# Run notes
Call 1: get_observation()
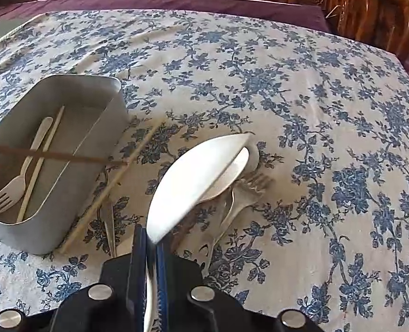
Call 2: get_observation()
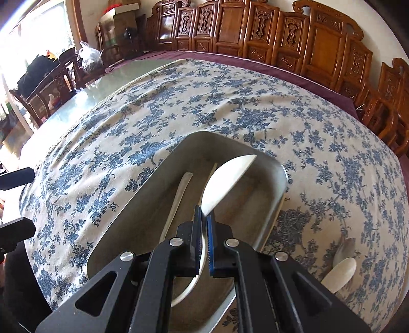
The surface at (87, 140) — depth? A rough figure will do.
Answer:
Estimated at 277 millimeters.
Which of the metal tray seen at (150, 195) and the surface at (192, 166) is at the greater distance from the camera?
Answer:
Probably the surface at (192, 166).
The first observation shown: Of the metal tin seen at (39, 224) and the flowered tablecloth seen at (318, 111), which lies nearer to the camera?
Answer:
The metal tin.
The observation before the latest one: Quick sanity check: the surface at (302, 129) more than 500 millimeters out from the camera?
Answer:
Nope
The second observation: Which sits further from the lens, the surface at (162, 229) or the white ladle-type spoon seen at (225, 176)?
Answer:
The surface at (162, 229), I'd say.
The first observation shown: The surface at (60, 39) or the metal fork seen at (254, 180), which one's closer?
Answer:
The metal fork seen at (254, 180), I think.
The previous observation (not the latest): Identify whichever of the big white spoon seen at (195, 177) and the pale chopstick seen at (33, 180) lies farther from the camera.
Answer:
The pale chopstick, I'd say.
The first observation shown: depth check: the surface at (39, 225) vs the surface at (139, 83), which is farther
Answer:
The surface at (139, 83) is the more distant one.
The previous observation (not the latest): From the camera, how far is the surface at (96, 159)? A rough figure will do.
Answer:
I'd estimate 272 millimeters.
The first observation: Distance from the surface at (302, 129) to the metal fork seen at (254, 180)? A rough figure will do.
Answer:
The distance is about 113 millimeters.
